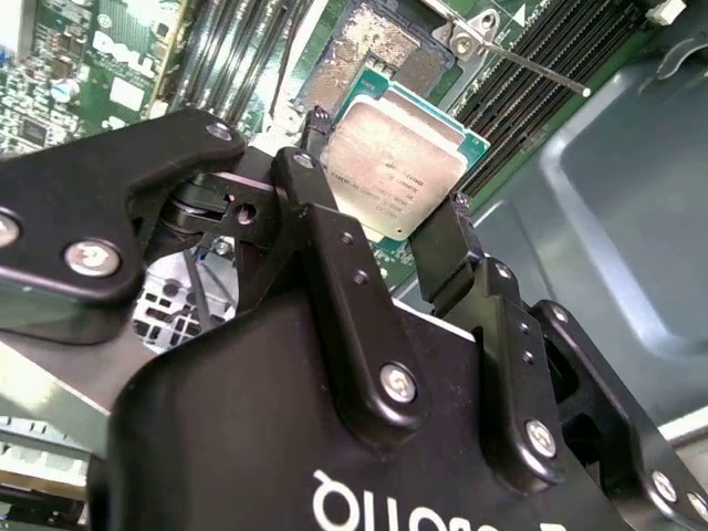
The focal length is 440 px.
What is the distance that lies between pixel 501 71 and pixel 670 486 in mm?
170

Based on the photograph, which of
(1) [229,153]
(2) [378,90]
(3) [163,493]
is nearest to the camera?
(3) [163,493]

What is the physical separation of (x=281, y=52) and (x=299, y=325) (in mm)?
155

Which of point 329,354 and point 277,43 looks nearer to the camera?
point 329,354

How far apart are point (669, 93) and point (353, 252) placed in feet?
0.544

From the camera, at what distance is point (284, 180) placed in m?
0.108

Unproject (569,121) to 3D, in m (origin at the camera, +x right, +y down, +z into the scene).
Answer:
(0.106, -0.070, 0.212)

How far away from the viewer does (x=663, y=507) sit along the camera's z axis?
81 millimetres

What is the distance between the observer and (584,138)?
0.203 meters

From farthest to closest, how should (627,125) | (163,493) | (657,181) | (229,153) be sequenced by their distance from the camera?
(627,125) → (657,181) → (229,153) → (163,493)

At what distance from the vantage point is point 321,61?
19.2 cm

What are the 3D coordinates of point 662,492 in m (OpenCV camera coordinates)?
(0.060, 0.044, 0.084)

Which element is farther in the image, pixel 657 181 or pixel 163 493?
pixel 657 181

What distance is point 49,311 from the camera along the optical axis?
0.187 feet

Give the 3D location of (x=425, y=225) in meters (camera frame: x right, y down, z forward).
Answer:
(0.026, -0.014, 0.158)

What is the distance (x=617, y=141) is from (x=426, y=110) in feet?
0.336

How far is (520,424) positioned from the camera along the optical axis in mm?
74

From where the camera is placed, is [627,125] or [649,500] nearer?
[649,500]

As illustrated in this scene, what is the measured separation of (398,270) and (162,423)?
236 millimetres

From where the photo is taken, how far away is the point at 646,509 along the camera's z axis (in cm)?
8.2

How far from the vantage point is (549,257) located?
0.620 ft

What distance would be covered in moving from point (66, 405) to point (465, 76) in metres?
0.195

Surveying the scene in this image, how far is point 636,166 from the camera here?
17.2 centimetres
